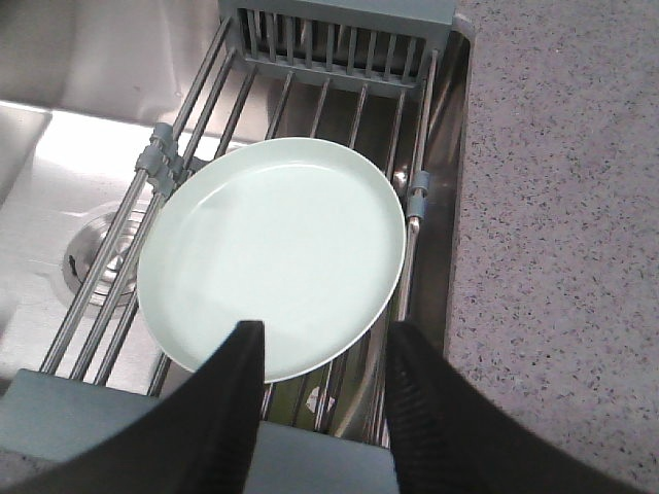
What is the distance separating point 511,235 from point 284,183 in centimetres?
16.7

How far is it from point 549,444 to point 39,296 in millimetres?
537

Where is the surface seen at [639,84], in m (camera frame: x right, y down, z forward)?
(0.225, -0.107, 0.374)

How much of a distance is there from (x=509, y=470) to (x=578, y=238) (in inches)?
10.82

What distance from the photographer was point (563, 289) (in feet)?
0.95

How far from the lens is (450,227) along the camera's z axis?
33.8 cm

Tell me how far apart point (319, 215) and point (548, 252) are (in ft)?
0.50

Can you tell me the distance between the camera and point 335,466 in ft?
0.83

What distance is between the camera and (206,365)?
0.298 feet

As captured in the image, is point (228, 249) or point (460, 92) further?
point (460, 92)

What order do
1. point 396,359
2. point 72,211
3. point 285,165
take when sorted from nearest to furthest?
1. point 396,359
2. point 285,165
3. point 72,211

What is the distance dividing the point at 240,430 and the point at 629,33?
43.8 cm

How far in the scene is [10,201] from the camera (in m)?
0.55

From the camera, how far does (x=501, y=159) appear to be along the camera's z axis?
1.101 ft

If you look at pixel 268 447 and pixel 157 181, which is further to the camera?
pixel 157 181

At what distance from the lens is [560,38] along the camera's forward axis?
1.307ft

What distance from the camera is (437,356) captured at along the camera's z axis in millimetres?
98

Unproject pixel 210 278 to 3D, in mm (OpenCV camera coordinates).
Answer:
(-84, 33, 350)

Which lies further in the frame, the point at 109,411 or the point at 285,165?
the point at 285,165

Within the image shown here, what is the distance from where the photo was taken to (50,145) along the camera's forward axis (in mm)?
591

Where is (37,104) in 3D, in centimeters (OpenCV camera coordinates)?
(-35.2, -15.2, 60.6)

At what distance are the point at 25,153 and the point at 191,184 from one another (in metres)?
0.33

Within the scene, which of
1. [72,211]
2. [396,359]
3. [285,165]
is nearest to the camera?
[396,359]
